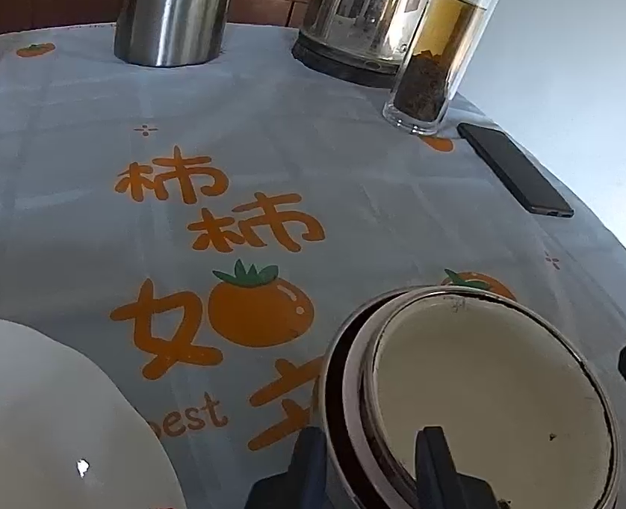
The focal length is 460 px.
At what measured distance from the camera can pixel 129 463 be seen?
12.8 centimetres

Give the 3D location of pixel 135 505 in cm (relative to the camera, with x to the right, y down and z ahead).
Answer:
(-5.8, 7.5, 12.0)

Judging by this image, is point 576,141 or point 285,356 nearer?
point 285,356

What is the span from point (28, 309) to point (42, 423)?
0.278ft

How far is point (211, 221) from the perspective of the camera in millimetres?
284

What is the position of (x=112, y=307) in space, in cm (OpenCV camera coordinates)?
(-10.3, 2.4, 21.8)

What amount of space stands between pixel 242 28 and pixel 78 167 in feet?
1.445

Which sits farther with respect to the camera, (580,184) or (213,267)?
(580,184)

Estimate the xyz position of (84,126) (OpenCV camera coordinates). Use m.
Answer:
(-0.192, -0.112, 0.342)

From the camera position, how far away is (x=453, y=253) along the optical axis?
323mm

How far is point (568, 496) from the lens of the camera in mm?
127

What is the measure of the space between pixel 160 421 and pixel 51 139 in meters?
0.262

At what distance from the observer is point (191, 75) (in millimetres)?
456

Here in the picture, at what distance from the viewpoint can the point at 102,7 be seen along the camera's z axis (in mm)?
1673

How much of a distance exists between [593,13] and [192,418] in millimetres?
1921

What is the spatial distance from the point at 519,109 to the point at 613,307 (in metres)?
1.749

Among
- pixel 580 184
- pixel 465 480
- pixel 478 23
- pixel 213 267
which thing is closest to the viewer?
pixel 465 480

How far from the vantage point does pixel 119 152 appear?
322mm

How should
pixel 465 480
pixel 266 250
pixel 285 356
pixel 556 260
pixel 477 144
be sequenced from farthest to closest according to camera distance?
pixel 477 144, pixel 556 260, pixel 266 250, pixel 285 356, pixel 465 480

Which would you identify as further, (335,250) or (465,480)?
(335,250)

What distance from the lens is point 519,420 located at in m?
0.157

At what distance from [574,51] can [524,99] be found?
335 millimetres

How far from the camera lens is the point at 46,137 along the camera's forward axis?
322mm
